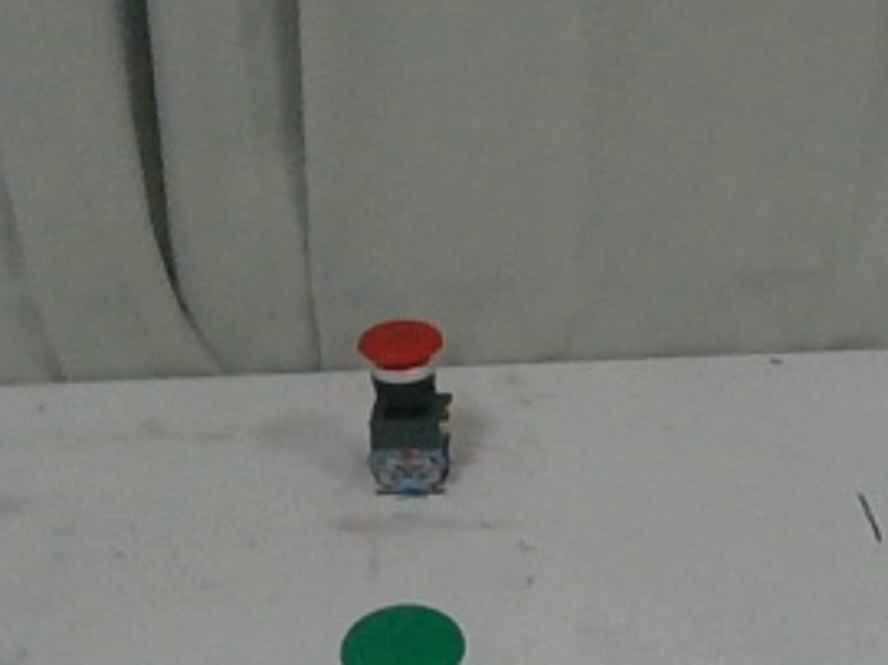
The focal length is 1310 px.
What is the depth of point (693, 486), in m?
0.607
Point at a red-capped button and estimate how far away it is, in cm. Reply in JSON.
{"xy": [407, 342], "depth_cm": 57.9}
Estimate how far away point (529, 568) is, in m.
0.558
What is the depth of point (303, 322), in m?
0.691
